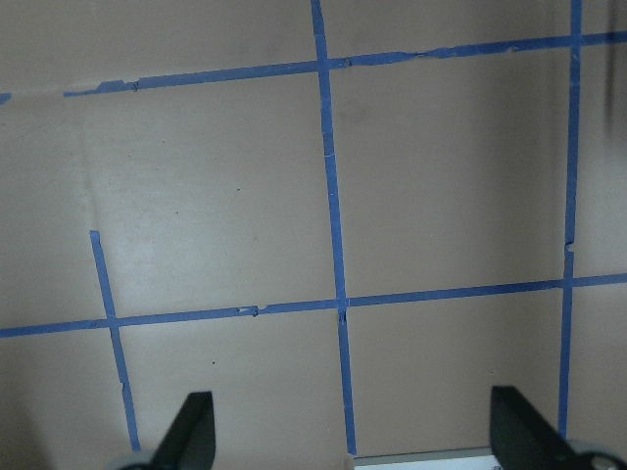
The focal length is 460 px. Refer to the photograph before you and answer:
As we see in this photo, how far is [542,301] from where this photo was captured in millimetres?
484

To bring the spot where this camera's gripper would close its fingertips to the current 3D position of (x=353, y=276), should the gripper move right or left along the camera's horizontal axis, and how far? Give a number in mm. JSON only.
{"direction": "right", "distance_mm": 28}

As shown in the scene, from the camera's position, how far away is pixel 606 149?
447 millimetres

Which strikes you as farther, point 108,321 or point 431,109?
point 108,321

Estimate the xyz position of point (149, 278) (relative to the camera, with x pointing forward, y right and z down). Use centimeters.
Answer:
(47.9, -17.4, 4.6)

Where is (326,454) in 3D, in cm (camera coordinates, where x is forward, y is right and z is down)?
(52.8, 1.3, 25.5)

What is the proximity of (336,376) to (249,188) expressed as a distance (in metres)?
0.227

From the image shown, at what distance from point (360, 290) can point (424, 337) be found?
8.9 centimetres

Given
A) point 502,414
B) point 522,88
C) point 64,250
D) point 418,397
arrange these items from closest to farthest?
1. point 502,414
2. point 522,88
3. point 64,250
4. point 418,397

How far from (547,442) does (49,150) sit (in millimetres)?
483

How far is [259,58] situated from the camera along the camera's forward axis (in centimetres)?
42.9

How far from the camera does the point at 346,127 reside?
0.443m

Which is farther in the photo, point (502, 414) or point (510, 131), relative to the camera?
point (510, 131)

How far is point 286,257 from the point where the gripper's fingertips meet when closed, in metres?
0.318

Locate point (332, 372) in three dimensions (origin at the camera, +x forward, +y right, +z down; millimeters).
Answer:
(503, 19, 152)

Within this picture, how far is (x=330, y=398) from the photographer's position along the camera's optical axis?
51.1cm

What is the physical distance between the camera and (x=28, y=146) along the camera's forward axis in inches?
17.62

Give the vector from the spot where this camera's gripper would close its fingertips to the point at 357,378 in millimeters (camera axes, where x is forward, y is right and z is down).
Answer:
(345, 34, 101)

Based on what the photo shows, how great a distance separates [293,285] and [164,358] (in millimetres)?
166

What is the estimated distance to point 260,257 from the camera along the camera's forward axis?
473 mm

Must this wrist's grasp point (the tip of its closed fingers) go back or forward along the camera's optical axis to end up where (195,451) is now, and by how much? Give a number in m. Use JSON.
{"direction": "back", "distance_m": 0.036}

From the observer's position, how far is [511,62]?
0.429m

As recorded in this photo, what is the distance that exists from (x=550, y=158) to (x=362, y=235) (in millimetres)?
199

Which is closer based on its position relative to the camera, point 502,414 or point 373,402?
point 502,414

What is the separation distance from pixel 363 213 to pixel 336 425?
0.246m

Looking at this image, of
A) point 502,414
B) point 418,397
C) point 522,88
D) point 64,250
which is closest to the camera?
point 502,414

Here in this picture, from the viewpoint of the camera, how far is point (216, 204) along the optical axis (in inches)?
18.13
